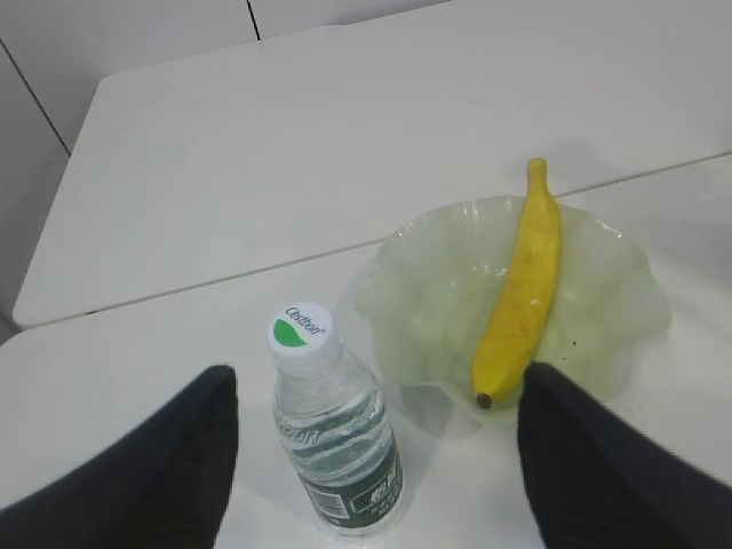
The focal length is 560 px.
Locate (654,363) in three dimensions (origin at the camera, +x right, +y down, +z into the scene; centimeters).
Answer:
(21.0, 7.8, 41.4)

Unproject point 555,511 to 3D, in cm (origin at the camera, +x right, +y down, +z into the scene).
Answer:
(3.3, 4.5, 10.0)

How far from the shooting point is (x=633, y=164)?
590 mm

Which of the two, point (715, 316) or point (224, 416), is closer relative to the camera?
point (224, 416)

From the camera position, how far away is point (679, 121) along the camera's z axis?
630 millimetres

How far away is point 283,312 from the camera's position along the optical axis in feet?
0.849

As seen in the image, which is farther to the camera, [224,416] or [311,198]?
[311,198]

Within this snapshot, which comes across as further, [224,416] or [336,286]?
[336,286]

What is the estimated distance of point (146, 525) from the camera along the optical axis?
7.6cm

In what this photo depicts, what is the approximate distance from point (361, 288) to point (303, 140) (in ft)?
1.121

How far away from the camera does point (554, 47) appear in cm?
80.7

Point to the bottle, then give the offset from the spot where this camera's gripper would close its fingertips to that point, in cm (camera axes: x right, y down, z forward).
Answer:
[337, 440], offset (-1.7, 5.9, 15.7)

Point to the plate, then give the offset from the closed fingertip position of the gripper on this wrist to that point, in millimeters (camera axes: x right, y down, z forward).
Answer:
[623,292], offset (187, -5, 297)

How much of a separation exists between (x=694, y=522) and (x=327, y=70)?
2.859 ft

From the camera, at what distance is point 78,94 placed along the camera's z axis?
0.997 meters

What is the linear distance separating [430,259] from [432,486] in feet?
0.620

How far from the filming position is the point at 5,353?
0.522 m

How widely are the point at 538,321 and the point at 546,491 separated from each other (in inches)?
12.99

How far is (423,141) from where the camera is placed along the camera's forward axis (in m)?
0.683
